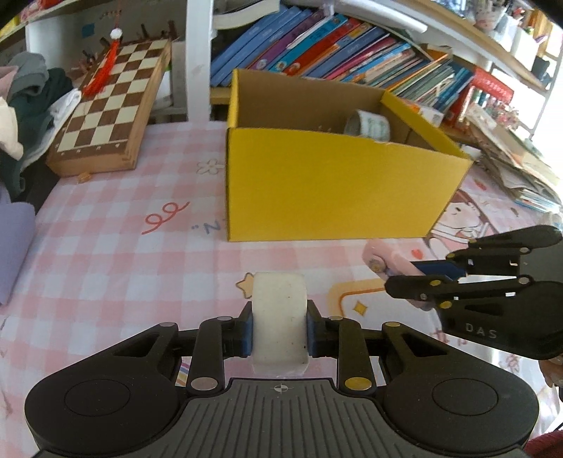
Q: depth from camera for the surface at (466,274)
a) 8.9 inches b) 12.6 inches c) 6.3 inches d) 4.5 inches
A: c
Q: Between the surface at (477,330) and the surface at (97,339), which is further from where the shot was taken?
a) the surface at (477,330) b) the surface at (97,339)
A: b
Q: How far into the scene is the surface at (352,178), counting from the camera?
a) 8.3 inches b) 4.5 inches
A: a
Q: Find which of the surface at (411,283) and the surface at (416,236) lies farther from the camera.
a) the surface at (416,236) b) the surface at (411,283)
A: a
